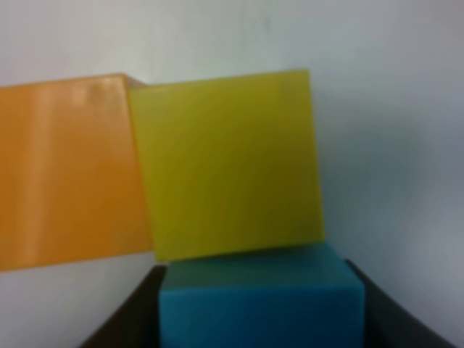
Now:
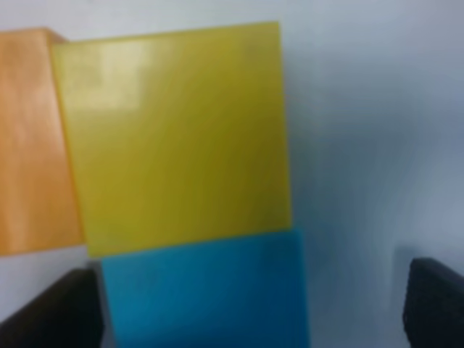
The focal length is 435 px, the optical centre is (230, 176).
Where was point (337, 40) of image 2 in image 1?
[391, 81]
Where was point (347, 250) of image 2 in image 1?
[370, 269]
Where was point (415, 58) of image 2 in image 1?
[455, 108]
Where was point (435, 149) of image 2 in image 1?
[461, 191]
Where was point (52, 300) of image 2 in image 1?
on the gripper
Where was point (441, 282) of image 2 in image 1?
on the gripper
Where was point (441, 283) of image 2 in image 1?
on the gripper
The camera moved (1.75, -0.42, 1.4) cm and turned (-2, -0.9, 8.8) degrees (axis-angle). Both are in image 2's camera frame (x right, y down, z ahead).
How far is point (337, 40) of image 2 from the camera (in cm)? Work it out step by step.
In image 1: (391, 81)
Lens distortion: small
With the camera's turn undone = (391, 81) rotated by (2, 0.9, -8.8) degrees = (382, 40)
Shift in x = 382 - 337 = 45 px
Pixels from centre = 382 - 230 = 152 px
Depth = (focal length · move right - pixels from centre · move ahead) / shift = (435 · 1.75 - 152 · 1.4) / 45 = (761.25 - 212.8) / 45 = 548.45 / 45 = 12.2 cm
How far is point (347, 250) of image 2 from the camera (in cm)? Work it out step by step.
In image 1: (370, 269)
Lens distortion: small
With the camera's turn undone = (370, 269) rotated by (2, 0.9, -8.8) degrees = (388, 231)
Shift in x = 388 - 347 = 41 px
Pixels from centre = 388 - 230 = 158 px
Depth = (focal length · move right - pixels from centre · move ahead) / shift = (435 · 1.75 - 158 · 1.4) / 41 = (761.25 - 221.2) / 41 = 540.05 / 41 = 13.2 cm
